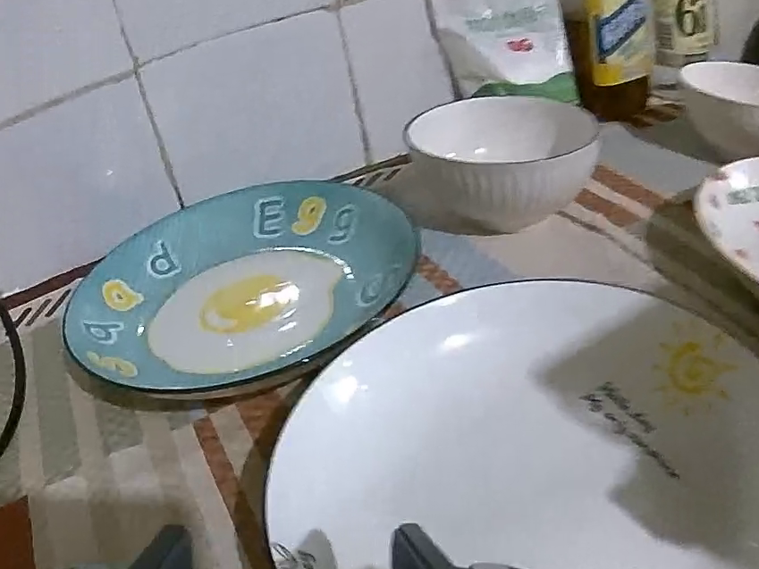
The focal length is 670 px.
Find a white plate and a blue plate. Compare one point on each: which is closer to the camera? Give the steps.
White plate: at (582, 434), depth: about 24.2 cm
Blue plate: at (244, 285), depth: about 38.5 cm
Comparison: 24.2 < 38.5
Closer: white plate
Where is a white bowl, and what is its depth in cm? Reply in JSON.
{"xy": [488, 168], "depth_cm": 32.6}
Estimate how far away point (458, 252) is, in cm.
37.1
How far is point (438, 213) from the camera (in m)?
0.411
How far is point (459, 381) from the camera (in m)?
0.267
